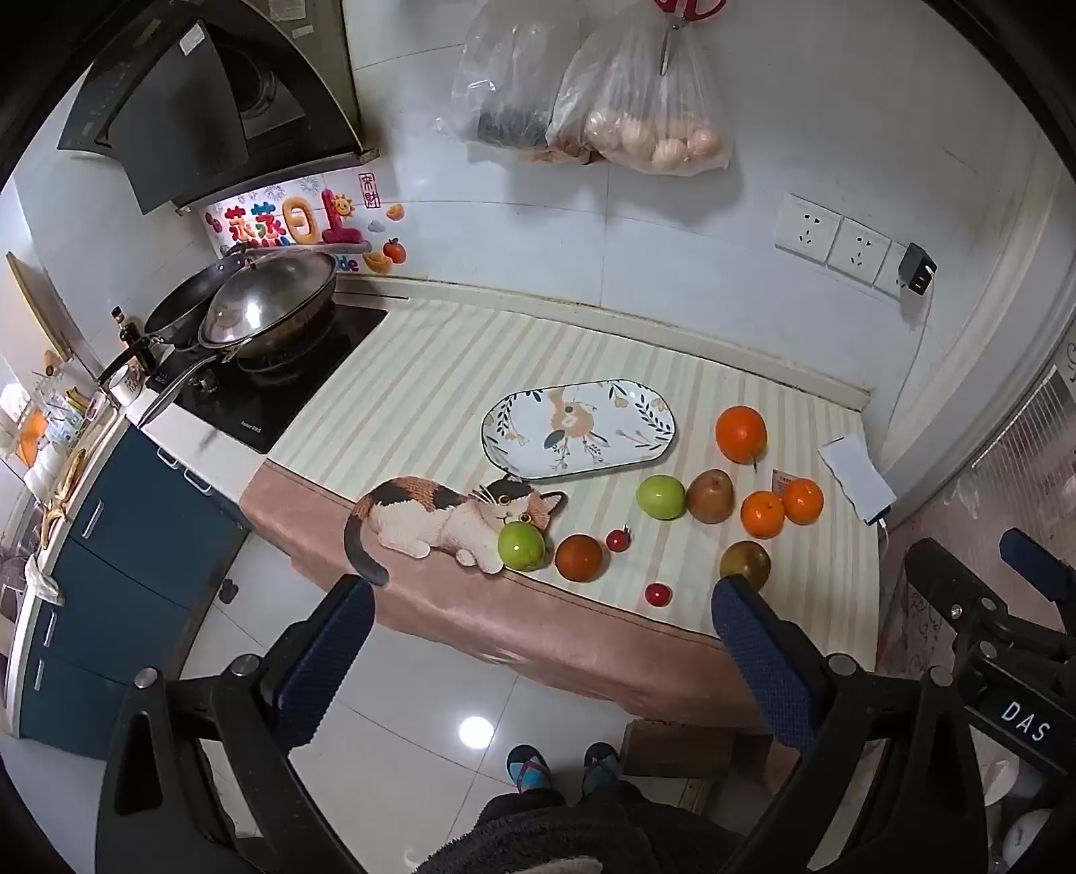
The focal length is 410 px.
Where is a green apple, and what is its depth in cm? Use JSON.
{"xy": [663, 499], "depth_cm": 48.7}
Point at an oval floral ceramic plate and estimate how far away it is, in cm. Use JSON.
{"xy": [614, 423], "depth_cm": 60.1}
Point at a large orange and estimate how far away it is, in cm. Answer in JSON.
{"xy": [741, 429], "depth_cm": 52.7}
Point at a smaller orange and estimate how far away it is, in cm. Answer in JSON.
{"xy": [760, 511], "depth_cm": 47.2}
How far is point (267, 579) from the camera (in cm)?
123.5
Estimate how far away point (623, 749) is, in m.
0.836
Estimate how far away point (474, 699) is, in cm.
104.2
